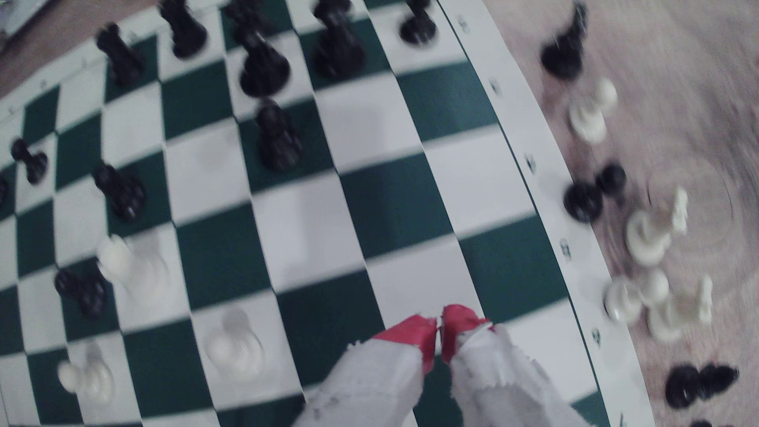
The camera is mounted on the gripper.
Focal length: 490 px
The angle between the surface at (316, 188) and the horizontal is 1°.
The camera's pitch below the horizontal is 71°.
